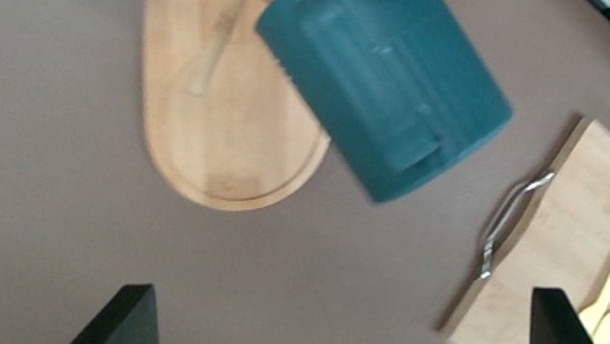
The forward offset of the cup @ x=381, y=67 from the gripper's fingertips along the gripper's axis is 0.079m.
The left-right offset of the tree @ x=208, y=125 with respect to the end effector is 0.120m to the left.
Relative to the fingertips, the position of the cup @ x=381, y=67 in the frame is higher.
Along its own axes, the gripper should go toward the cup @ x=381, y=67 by 0.010m to the right and 0.062m up.
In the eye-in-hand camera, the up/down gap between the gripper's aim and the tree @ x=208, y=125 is 0.005m up.
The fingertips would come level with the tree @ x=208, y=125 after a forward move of 0.307m.
